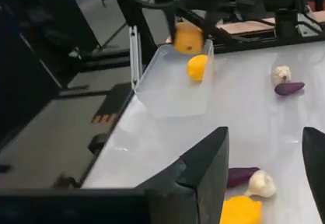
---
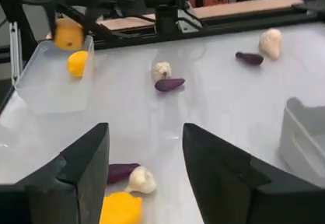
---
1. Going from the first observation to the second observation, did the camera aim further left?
No
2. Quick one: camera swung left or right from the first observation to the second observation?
Right
